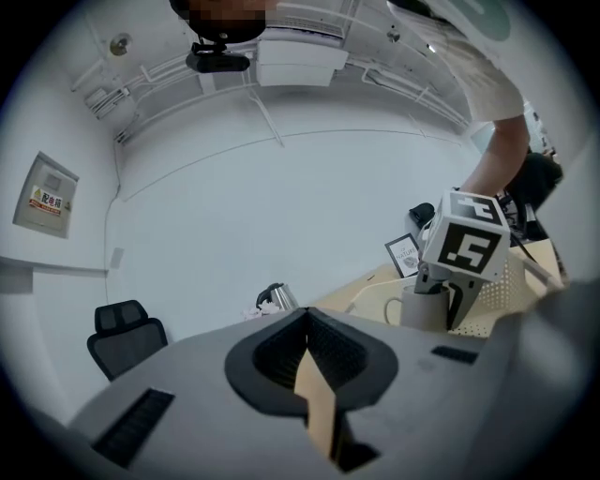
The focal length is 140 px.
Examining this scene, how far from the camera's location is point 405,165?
4.023 feet

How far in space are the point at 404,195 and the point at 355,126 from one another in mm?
886

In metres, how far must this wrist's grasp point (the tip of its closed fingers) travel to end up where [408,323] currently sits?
0.193

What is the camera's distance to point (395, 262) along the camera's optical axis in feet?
1.898

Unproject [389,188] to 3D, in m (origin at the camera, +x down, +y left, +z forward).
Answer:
(-0.462, -0.805, 1.116)

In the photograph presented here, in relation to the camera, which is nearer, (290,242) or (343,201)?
(290,242)

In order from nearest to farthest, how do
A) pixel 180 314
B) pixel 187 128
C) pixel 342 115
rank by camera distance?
pixel 180 314
pixel 187 128
pixel 342 115

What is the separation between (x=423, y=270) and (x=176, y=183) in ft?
4.554

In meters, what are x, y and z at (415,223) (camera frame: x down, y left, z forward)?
(-0.151, -1.064, 1.092)

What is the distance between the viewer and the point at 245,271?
82.7cm

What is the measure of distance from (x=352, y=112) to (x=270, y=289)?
1.946m

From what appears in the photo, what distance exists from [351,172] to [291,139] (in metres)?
0.574

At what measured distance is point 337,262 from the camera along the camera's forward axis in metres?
0.931

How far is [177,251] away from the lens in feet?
2.510

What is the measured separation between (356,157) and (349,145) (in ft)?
0.483

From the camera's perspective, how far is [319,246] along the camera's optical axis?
3.046 feet

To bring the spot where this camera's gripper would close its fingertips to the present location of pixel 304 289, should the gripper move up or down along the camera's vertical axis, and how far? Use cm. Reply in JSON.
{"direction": "down", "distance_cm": 26.0}

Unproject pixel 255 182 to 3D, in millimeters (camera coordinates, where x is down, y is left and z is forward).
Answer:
(-406, 316, 931)

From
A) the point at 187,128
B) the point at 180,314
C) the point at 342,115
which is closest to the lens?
the point at 180,314

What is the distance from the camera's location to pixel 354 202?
1.028 metres

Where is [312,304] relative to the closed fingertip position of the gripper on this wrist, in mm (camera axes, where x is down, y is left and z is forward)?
(339, -66, 705)

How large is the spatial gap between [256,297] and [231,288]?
0.548 feet

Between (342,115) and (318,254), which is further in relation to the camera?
(342,115)

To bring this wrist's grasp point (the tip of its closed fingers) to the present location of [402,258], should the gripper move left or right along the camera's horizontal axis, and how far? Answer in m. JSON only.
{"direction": "right", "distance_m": 0.464}

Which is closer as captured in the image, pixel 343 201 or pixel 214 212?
pixel 214 212

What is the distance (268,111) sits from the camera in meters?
1.074

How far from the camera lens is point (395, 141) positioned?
128.1 centimetres
